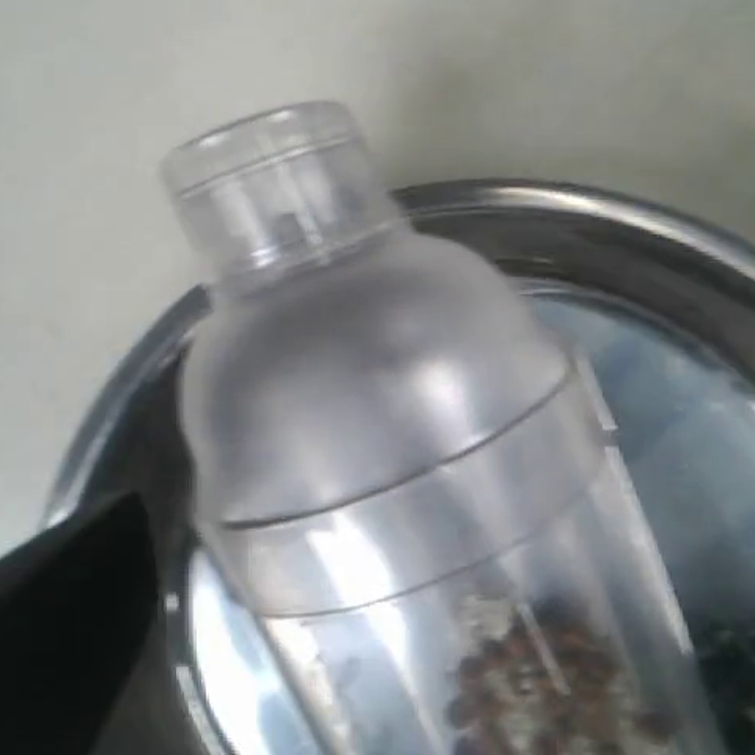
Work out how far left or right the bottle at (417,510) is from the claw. left 8 mm
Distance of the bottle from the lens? 130 mm
